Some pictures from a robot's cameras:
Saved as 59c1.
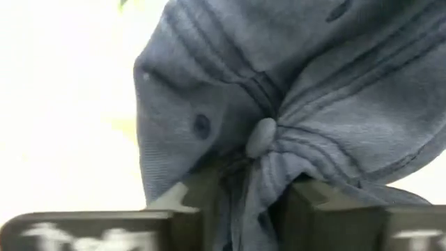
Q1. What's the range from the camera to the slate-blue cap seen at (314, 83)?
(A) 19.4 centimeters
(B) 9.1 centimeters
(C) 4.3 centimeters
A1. (B) 9.1 centimeters

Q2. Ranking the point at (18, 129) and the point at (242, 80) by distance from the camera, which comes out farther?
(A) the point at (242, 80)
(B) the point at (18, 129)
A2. (B) the point at (18, 129)

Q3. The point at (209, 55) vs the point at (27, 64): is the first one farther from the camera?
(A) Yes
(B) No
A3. (B) No

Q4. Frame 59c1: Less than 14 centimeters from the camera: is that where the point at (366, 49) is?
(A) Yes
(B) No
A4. (A) Yes

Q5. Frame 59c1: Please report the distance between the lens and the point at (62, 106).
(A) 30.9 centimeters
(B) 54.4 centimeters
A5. (A) 30.9 centimeters

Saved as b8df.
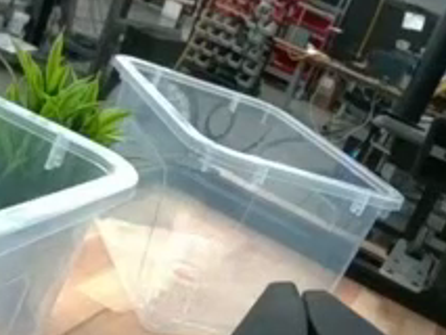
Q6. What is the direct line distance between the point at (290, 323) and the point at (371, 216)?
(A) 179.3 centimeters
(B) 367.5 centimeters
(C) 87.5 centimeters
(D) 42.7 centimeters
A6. (D) 42.7 centimeters

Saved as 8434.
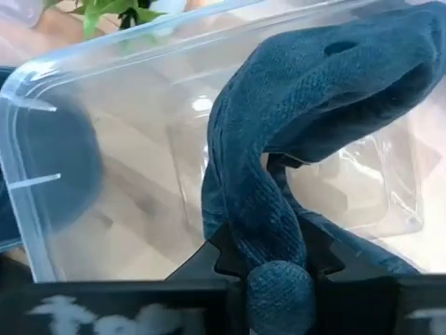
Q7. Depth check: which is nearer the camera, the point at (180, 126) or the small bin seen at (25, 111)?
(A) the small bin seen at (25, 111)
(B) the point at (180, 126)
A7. (A) the small bin seen at (25, 111)

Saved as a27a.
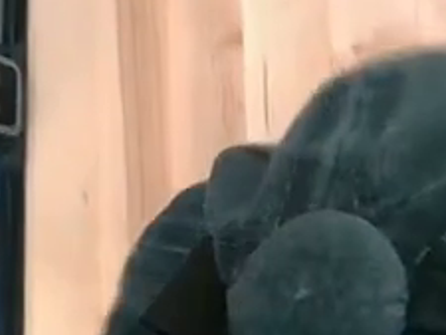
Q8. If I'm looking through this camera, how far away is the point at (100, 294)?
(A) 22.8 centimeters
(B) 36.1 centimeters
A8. (B) 36.1 centimeters

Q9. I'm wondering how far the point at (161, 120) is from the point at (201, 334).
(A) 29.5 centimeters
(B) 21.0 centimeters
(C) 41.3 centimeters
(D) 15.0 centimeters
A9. (A) 29.5 centimeters

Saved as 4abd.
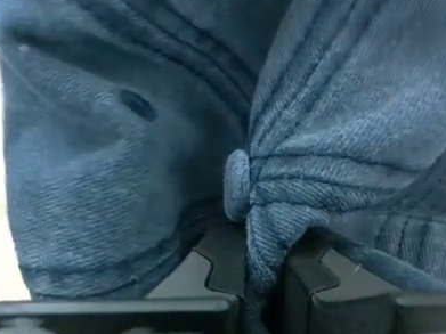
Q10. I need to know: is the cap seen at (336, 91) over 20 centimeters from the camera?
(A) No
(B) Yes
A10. (A) No

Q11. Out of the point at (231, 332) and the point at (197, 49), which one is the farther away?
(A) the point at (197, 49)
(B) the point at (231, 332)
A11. (A) the point at (197, 49)

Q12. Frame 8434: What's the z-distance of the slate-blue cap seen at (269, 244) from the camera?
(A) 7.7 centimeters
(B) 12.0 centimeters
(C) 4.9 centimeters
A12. (A) 7.7 centimeters

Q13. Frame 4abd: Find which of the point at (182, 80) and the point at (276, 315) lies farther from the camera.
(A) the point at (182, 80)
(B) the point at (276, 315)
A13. (A) the point at (182, 80)

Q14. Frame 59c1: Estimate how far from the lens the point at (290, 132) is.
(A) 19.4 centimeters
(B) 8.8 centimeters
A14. (B) 8.8 centimeters

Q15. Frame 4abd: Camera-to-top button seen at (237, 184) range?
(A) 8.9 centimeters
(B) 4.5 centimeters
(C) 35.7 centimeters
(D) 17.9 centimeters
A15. (A) 8.9 centimeters

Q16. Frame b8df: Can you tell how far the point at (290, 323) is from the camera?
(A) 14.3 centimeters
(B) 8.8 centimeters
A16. (B) 8.8 centimeters

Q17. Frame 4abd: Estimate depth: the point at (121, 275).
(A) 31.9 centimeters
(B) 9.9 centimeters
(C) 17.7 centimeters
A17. (B) 9.9 centimeters

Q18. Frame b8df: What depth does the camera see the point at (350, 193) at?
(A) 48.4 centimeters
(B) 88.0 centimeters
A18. (A) 48.4 centimeters

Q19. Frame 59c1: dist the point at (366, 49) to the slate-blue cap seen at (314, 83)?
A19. 2.3 centimeters.

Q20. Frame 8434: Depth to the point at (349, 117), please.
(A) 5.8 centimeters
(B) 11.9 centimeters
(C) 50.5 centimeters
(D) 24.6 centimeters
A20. (B) 11.9 centimeters

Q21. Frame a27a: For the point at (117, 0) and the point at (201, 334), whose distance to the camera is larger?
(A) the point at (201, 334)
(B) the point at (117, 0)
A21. (B) the point at (117, 0)

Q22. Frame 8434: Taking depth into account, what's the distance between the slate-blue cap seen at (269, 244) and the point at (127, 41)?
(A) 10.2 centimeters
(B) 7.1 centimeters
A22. (A) 10.2 centimeters

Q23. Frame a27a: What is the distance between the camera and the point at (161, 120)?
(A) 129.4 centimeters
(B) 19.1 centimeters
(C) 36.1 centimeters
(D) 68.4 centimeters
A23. (C) 36.1 centimeters

